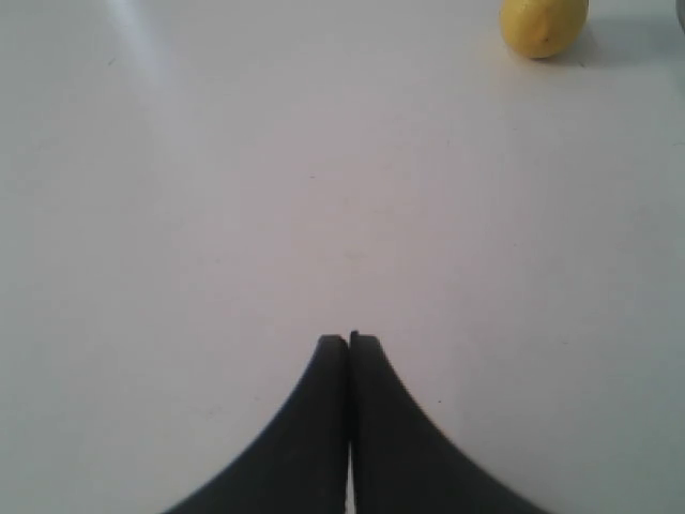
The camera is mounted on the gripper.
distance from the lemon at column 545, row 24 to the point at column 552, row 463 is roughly 26.5 centimetres
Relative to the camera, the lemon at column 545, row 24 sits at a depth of 33.9 centimetres.
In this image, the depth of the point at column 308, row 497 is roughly 6.2 centimetres.
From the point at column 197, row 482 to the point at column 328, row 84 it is 27.5 centimetres.
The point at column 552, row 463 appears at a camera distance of 19.8 centimetres.
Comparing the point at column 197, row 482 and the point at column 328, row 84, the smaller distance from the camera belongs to the point at column 197, row 482.
